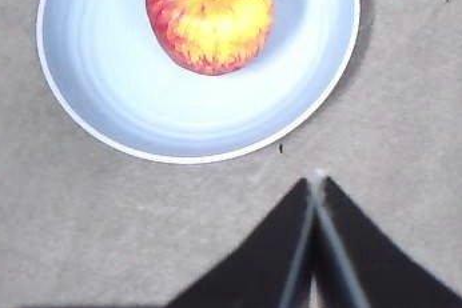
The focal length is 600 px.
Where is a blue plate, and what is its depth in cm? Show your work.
Location: (115, 82)
Endpoints: (38, 19), (358, 19)
Size in pixels = 358 - 38 = 320 px
Physical size ≈ 19.5 cm
Distance from the camera = focal length × physical size / size in pixels = 600 × 19.5 / 320 = 36.6 cm
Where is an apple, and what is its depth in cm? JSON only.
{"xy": [210, 6], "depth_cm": 32.4}
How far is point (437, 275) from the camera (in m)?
0.34
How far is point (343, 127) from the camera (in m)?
0.37
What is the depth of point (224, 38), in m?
0.33
